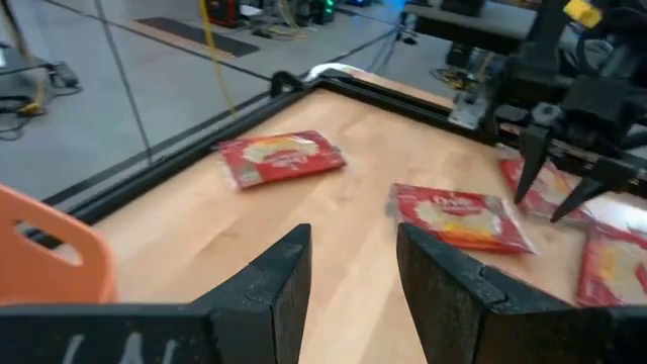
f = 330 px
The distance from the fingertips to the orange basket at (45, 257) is 23.4 cm.
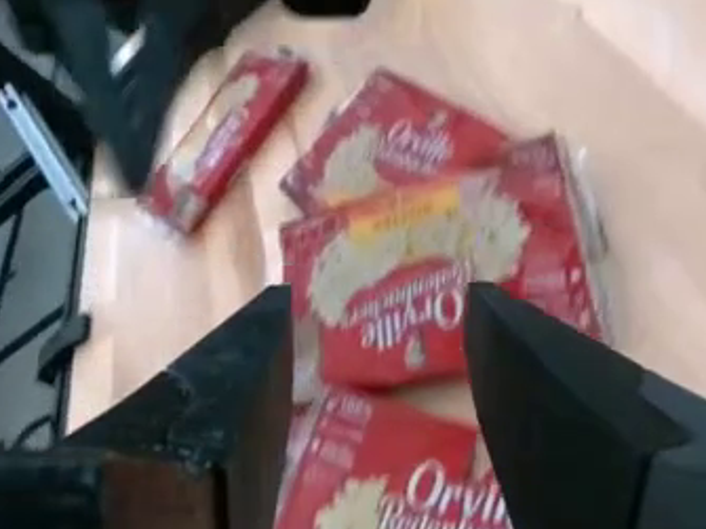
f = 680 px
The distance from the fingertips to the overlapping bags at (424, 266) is 21.2 cm.
